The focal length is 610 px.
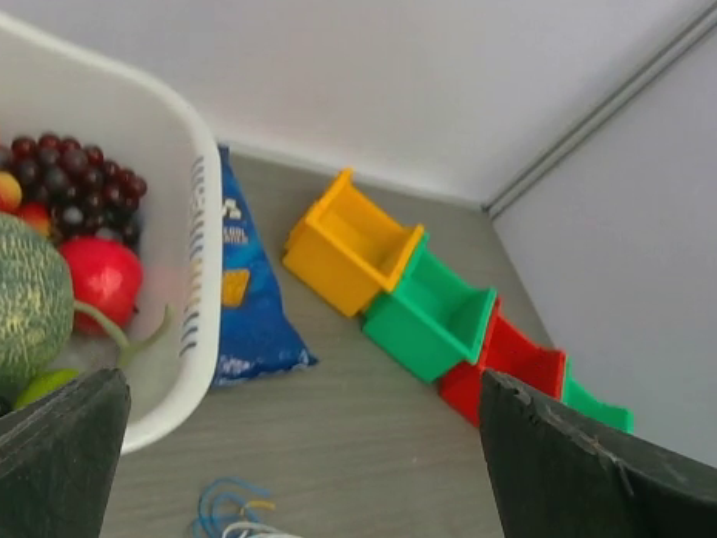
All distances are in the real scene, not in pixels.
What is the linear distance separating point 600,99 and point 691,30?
0.140 m

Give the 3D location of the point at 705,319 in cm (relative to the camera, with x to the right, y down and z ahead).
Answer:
(46.2, 6.9, 83.5)

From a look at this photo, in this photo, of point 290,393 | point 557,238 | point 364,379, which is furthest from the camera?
point 557,238

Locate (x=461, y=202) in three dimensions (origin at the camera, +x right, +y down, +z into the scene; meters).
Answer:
(0.172, -0.110, 1.043)

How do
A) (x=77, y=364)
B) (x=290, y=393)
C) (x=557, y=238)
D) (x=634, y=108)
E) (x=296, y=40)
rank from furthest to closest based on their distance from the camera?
(x=557, y=238) > (x=634, y=108) > (x=296, y=40) > (x=290, y=393) > (x=77, y=364)

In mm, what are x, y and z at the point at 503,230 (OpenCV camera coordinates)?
(256, -67, 1105)

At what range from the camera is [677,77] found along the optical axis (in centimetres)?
90.9

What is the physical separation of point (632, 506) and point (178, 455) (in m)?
0.456

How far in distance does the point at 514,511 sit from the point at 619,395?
0.872 meters

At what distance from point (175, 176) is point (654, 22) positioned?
71.3 centimetres

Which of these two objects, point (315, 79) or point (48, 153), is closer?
point (48, 153)

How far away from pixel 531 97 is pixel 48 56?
0.669 m

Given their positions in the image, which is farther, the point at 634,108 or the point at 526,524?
the point at 634,108

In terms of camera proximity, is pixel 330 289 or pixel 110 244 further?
pixel 330 289

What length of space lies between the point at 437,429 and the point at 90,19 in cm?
56.4

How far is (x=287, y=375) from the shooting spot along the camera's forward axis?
596mm

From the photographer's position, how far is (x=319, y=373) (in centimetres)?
62.3

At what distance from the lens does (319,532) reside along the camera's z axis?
0.515 metres

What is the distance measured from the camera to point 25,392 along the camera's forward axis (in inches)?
15.29

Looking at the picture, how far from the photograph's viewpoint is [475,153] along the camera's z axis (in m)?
0.981

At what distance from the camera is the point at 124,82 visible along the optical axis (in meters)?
0.499

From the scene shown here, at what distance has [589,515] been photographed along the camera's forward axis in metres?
0.091

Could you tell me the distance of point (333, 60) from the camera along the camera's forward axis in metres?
0.741
